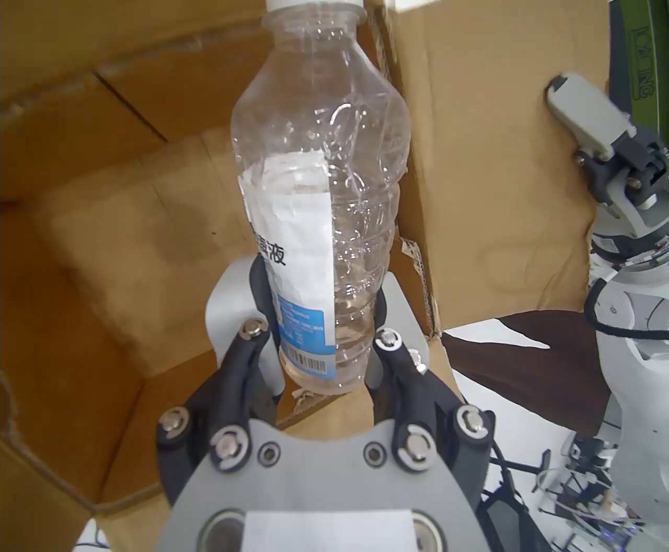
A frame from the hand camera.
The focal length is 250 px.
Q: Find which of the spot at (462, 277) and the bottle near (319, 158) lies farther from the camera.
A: The farther one is the spot at (462, 277).
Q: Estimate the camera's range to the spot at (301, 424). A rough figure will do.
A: Around 20 centimeters.
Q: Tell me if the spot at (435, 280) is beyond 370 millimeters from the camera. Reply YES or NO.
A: NO
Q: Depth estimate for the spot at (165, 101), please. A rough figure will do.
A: That's 14 centimeters.
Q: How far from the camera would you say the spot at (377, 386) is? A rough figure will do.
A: Somewhere near 9 centimeters.
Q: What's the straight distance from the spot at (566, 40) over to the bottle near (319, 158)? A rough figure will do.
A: Approximately 18 centimeters.
